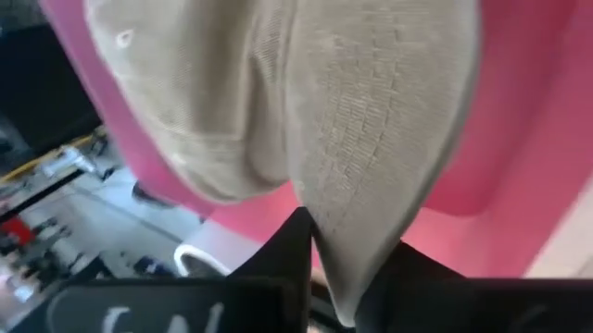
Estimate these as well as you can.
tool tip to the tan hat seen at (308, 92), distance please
Approximately 46 mm
